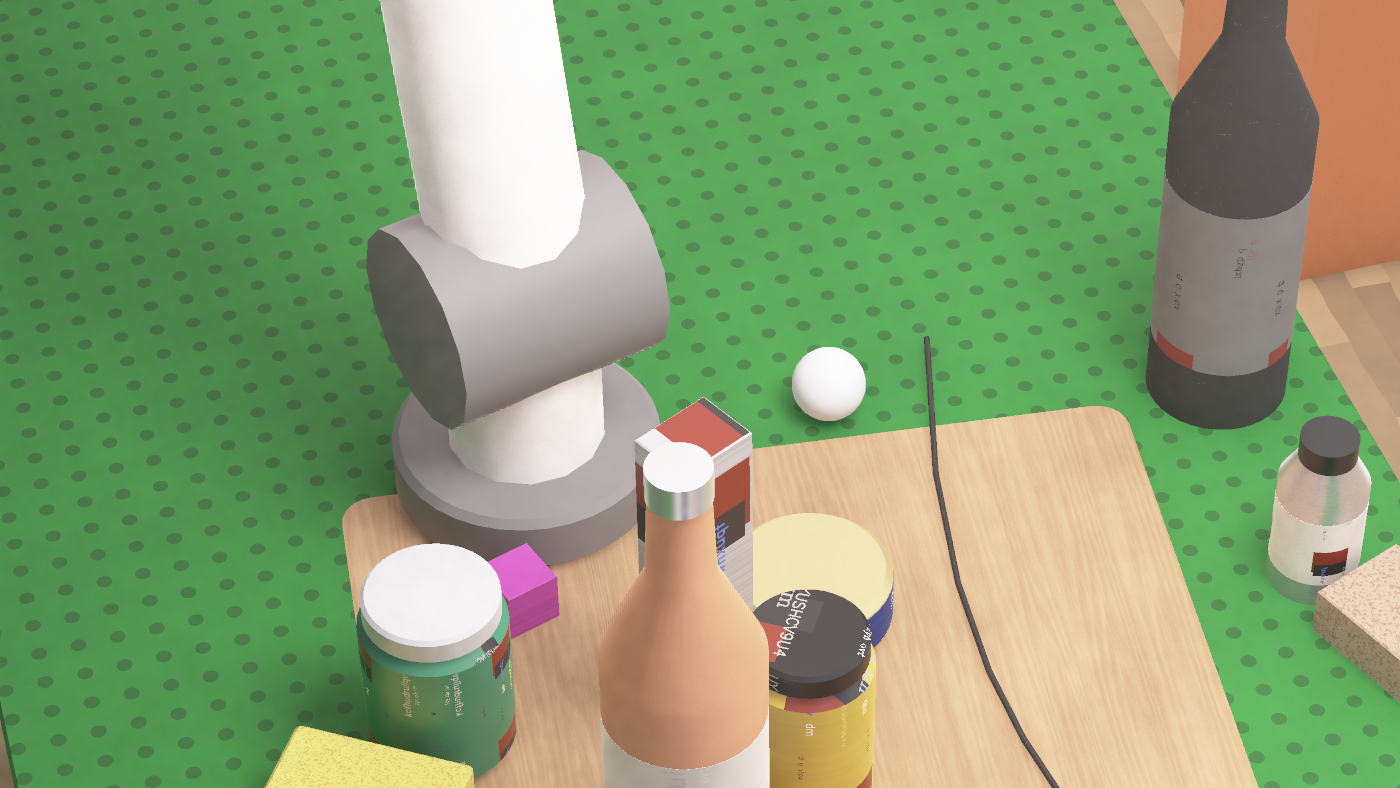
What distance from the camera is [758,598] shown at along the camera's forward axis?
1.933 metres

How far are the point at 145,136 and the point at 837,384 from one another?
472 millimetres

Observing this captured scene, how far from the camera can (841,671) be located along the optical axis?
177.9 cm

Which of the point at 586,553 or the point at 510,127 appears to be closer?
the point at 510,127

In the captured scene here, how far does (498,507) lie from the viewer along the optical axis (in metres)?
1.981

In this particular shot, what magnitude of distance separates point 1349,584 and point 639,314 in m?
0.384

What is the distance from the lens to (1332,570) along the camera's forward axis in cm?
195.5

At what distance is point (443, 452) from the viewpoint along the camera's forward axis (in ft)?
6.598

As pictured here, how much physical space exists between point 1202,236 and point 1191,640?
8.17 inches

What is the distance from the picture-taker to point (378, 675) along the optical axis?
6.052ft

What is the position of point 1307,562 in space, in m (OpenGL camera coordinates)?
(0.308, -0.085, -1.952)

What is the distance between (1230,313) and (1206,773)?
0.845 feet

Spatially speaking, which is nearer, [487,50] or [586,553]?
[487,50]

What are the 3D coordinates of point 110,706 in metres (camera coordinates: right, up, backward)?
(-0.296, -0.157, -1.933)

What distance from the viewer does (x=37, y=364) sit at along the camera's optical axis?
2115 mm

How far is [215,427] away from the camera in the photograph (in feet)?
6.816

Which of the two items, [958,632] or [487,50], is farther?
[958,632]
